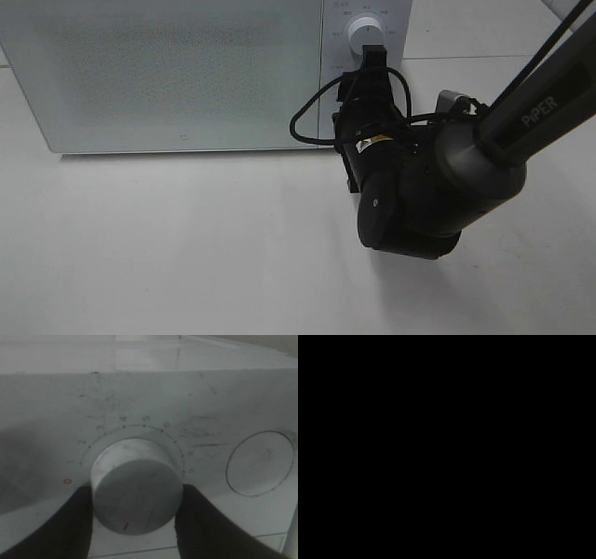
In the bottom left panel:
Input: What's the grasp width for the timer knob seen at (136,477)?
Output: roughly 3.5 cm
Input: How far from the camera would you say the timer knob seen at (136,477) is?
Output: roughly 10.5 cm
